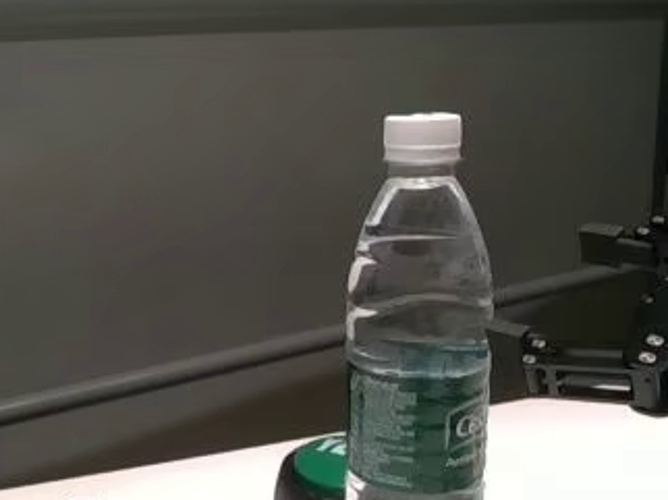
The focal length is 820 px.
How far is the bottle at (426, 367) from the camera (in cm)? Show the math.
Actual span ~ 5.7 cm
Edges: (348, 367), (487, 368)
Apparent span = sqrt((487 - 348)**2 + (368 - 367)**2) = 139 px
Distance from the camera = focal length * actual span / apparent span = 820 * 5.7 / 139 = 33.6 cm
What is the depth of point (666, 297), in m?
0.300
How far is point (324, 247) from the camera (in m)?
1.061
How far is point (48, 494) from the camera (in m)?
0.498
